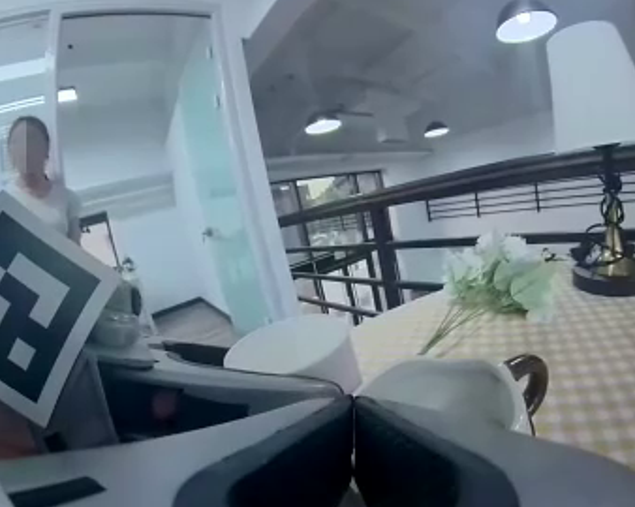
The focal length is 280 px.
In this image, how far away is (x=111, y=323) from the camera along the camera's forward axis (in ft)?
0.371

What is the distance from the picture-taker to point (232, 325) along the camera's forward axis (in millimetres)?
2872

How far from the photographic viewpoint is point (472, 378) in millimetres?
135

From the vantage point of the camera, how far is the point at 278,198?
4586 mm

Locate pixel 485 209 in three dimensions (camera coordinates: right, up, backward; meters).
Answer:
(3.133, 0.858, -4.725)

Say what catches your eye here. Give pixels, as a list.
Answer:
- glass door (218, 201)

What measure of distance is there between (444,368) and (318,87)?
4568 millimetres

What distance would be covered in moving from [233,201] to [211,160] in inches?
15.70

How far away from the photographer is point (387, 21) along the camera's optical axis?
2726 mm

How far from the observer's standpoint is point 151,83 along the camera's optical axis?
2.976m

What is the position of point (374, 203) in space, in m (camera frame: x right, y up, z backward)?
(0.228, 0.202, -1.114)

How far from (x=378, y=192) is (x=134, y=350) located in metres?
1.072

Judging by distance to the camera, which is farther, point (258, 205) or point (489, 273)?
point (258, 205)

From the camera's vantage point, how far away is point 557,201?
3.800 metres

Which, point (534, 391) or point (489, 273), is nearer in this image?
point (534, 391)

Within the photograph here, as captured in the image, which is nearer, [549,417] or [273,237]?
[549,417]

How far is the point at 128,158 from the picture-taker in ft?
11.139

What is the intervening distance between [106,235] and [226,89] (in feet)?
9.992
